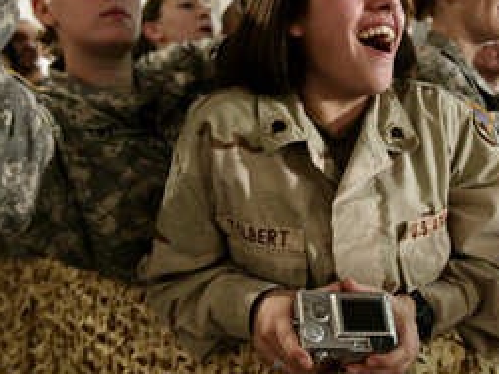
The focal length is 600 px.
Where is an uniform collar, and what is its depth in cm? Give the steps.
Position in the image: (301, 126)
Endpoints: (259, 122), (414, 128)
Apparent size = √((414 − 259)² + (128 − 122)²) = 155 px
True size ≈ 19.4 cm
Distance = focal length × true size / apparent size = 600 × 19.4 / 155 = 75.1 cm
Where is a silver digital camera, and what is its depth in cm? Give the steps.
Position in the image: (344, 325)
Endpoints: (295, 321), (394, 329)
Apparent size = √((394 − 295)² + (329 − 321)²) = 99 px
True size ≈ 9.4 cm
Distance = focal length × true size / apparent size = 600 × 9.4 / 99 = 57.0 cm
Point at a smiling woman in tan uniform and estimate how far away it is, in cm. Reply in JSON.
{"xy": [334, 172], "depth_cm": 73.4}
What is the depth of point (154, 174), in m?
1.023
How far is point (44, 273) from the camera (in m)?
1.075
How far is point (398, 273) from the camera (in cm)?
69.7
